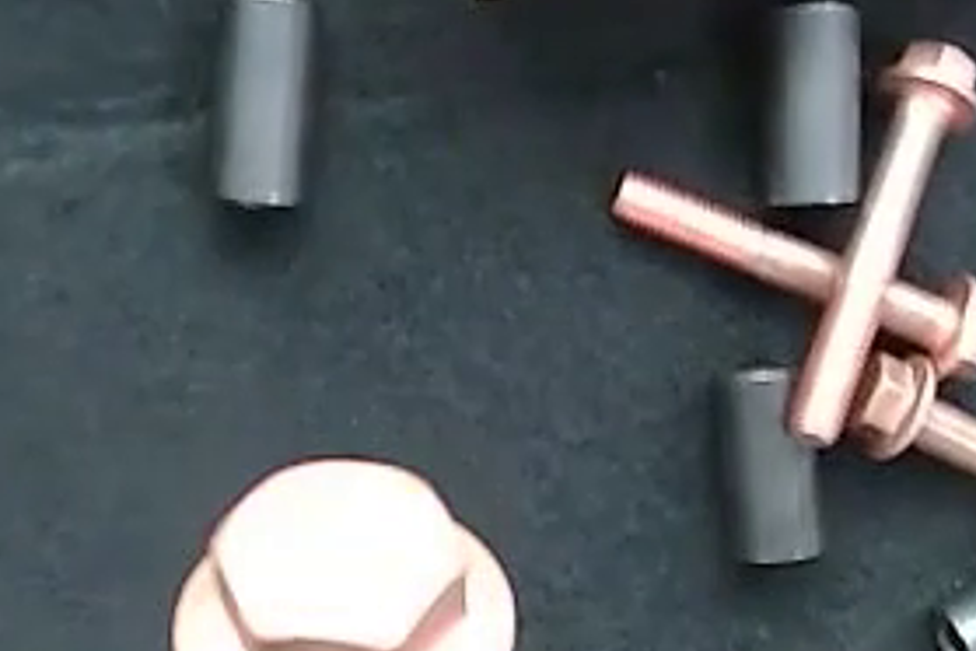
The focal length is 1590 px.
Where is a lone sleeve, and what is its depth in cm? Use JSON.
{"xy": [260, 99], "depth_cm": 27.4}
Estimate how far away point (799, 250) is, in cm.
28.9
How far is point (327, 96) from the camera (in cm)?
28.2
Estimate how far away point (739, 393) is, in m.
0.29
